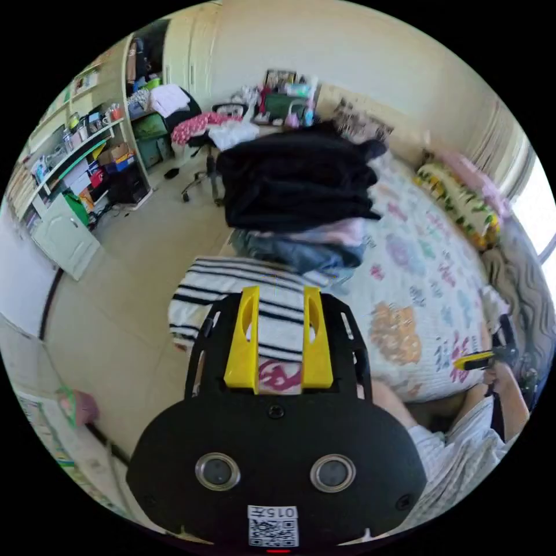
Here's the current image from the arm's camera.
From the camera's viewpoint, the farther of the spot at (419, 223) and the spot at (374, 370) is the spot at (419, 223).
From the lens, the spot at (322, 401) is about 4.8cm away.
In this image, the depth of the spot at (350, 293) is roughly 42.7cm.
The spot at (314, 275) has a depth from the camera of 38.7cm.
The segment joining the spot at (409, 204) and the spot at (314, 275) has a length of 97.8cm.
